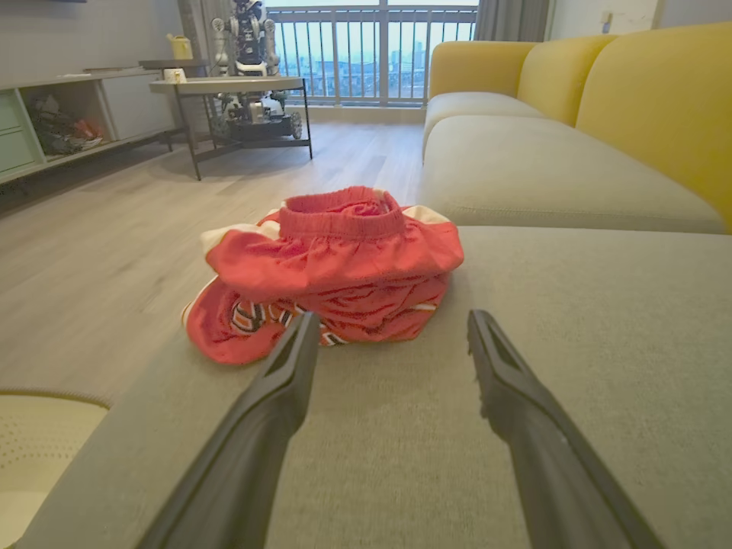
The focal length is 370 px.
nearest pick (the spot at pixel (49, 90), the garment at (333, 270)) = garment at (333, 270)
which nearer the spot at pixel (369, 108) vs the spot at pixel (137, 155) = spot at pixel (137, 155)
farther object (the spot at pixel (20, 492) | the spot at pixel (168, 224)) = spot at pixel (168, 224)
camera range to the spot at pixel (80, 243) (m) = 1.42
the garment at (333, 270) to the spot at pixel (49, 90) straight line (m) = 2.71
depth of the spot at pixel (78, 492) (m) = 0.22
